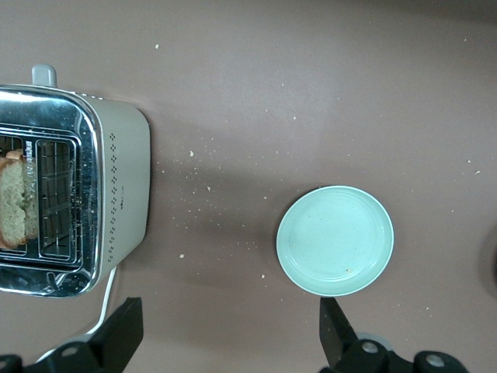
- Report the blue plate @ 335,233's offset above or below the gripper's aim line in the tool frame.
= down: 0.046 m
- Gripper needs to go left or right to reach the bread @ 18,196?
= left
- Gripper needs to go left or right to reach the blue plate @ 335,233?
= right
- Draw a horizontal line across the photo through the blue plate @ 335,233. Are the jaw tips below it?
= yes
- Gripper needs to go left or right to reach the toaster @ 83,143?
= left
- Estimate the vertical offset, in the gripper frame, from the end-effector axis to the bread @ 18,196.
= up: 0.041 m
